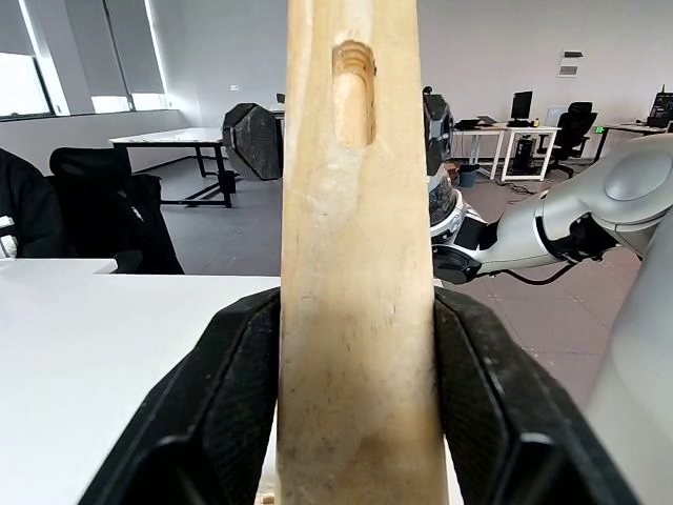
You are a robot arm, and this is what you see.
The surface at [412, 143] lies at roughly 8.4 centimetres from the camera.
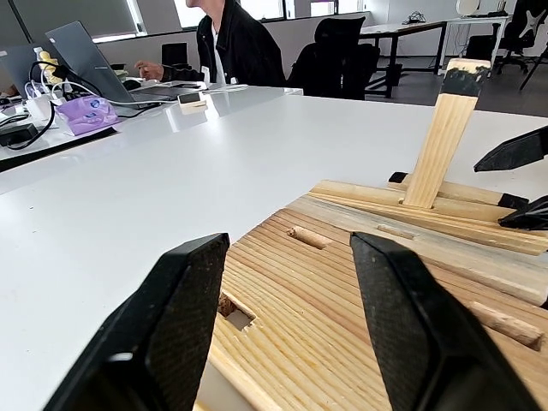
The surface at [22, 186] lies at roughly 46.7 centimetres from the camera.
